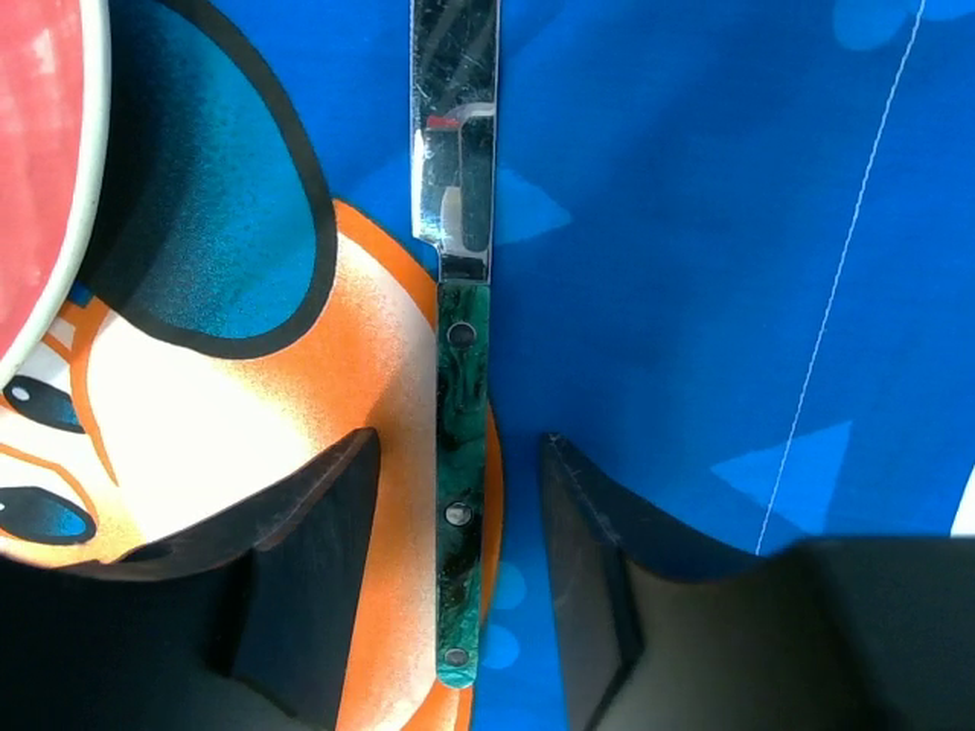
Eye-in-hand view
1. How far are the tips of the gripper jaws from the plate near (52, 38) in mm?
~113 mm
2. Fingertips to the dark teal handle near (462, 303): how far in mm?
~37 mm
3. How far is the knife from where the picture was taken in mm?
~116 mm
